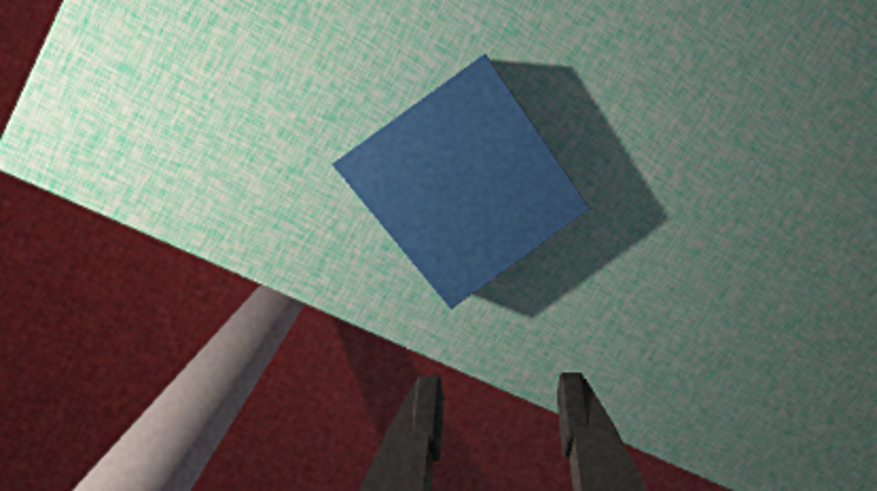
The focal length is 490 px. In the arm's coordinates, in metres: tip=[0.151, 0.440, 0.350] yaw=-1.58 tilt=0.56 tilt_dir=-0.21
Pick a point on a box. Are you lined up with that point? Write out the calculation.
Box: at (462, 183)
Where the gripper would land: (455, 192)
Offset right in the image: about 0.006 m
Offset up in the image: about 0.007 m
Image right, in the arm's axes = (cos(yaw), sin(yaw)) = (cos(-1.58), sin(-1.58)) = (-0.009, -1.000)
Image up, in the arm's axes = (-sin(yaw), cos(yaw)) = (1.000, -0.009)
Move = offset right * image right + offset up * image up = 0.006 * (-0.009, -1.000) + 0.007 * (1.000, -0.009) = (0.007, -0.006) m
New position = tip + move = (0.151, 0.440) + (0.007, -0.006) = (0.158, 0.434) m
Length of the move = sqrt(0.007^2 + (-0.006)^2) = 0.009 m
Lined up (within 0.02 m)? 0.009 < 0.02, so yes
